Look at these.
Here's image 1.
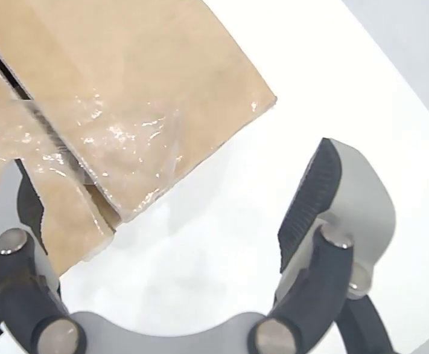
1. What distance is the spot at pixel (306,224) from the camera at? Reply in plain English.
Somewhere near 3.8 inches.
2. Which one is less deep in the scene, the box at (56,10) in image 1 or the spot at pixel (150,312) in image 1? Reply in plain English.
I'd say the box at (56,10) in image 1.
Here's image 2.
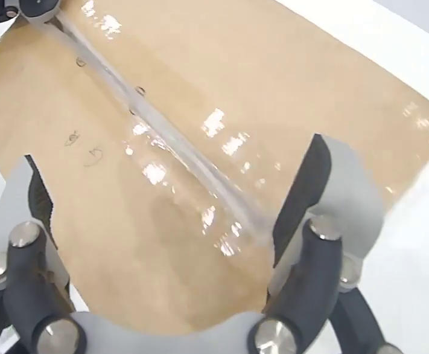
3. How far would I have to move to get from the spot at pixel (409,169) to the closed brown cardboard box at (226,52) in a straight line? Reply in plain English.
~5.0 inches
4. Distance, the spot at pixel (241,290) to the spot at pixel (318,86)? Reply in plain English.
Roughly 5.0 inches.
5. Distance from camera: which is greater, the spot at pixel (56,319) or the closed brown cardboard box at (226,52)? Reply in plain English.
I think the closed brown cardboard box at (226,52).
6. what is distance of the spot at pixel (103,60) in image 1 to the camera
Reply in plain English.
I'd say 6.2 inches.
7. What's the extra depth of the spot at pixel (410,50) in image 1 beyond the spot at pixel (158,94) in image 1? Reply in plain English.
30.9 inches more distance.
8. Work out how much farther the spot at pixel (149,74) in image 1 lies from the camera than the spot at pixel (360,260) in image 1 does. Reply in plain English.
My estimate is 2.9 inches.
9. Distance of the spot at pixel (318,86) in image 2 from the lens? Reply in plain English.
That's 7.1 inches.
